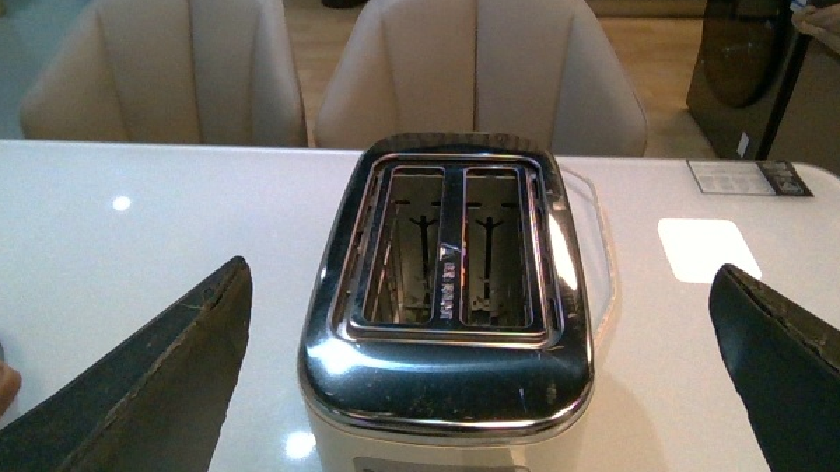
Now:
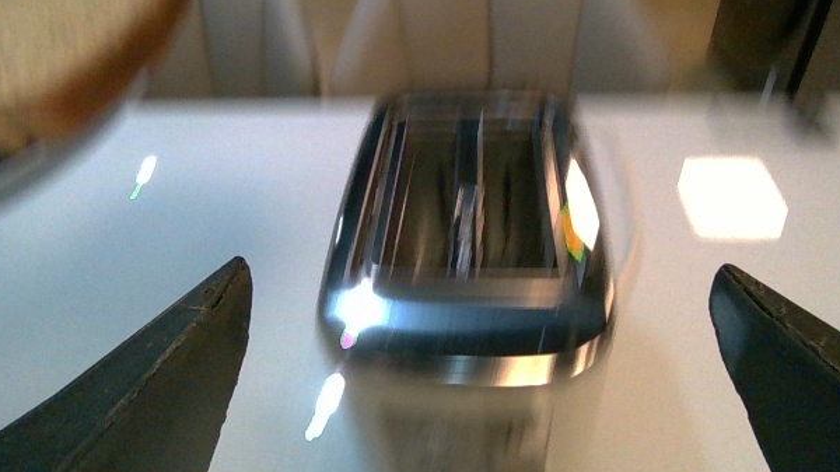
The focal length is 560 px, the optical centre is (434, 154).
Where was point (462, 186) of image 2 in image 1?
[446, 236]
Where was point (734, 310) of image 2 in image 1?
on the gripper
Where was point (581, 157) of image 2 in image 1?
[563, 210]
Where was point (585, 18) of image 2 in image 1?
[568, 72]
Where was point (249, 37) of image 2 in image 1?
[237, 74]
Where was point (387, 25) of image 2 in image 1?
[374, 70]
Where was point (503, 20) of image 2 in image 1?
[488, 69]
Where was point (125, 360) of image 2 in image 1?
on the gripper
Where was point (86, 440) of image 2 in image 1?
on the gripper
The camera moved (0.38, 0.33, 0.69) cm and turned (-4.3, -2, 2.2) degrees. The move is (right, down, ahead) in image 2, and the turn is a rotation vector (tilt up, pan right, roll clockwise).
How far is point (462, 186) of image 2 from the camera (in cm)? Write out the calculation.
Match in image 1: (446, 236)
Lens distortion: small
Corrected for the turn = (446, 236) rotated by (4.3, 2, -2.2) degrees = (468, 193)
Disparity in y = 193 - 186 = 7 px, too small to triangulate
Estimated depth ~ 31.6 cm
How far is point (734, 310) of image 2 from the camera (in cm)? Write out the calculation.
Match in image 1: it moves with the camera, so can't triangulate
Estimated depth ~ 9.3 cm
